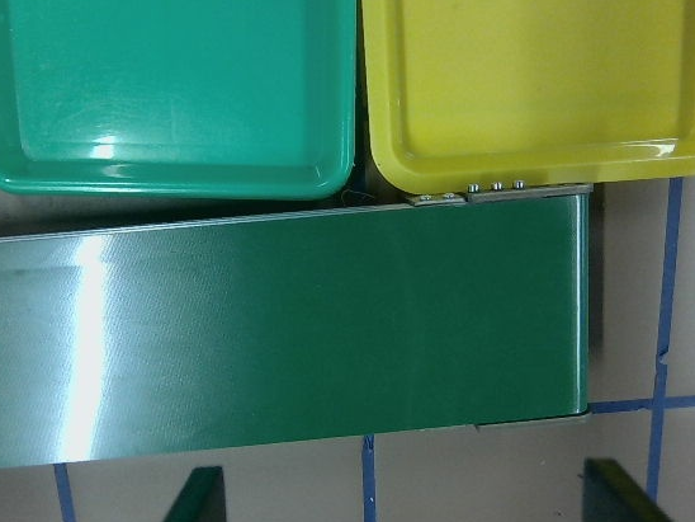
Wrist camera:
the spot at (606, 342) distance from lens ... 0.456 m
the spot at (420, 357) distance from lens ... 0.381 m
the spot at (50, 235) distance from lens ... 0.363 m
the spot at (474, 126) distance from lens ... 0.416 m
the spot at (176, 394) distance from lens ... 0.383 m
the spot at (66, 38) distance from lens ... 0.397 m
